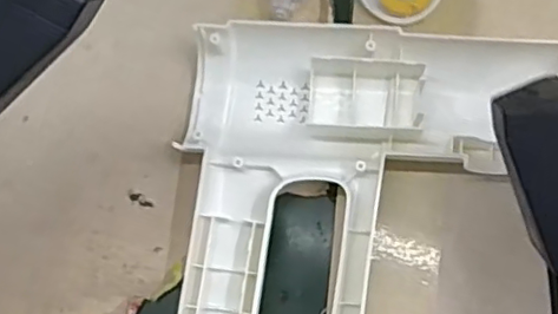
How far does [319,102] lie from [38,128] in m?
0.15

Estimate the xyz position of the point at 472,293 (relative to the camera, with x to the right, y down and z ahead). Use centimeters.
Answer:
(9.8, 6.9, 33.4)

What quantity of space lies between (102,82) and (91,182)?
0.05 meters

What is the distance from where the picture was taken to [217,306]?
338 millimetres

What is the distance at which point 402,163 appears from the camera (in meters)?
0.33

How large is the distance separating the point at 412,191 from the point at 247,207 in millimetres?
85

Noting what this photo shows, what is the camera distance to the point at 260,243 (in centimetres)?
32.3

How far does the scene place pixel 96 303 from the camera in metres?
0.36

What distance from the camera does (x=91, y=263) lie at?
14.19 inches

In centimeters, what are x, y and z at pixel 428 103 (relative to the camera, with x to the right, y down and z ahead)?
(7.7, -2.7, 34.6)

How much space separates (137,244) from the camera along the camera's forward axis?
358 mm

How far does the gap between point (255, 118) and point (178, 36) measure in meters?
0.06

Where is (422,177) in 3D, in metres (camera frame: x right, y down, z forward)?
(0.075, 0.011, 0.349)

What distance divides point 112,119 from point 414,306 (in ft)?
0.61

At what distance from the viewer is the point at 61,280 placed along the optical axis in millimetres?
362

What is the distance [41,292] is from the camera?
362mm

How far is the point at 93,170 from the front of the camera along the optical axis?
370mm
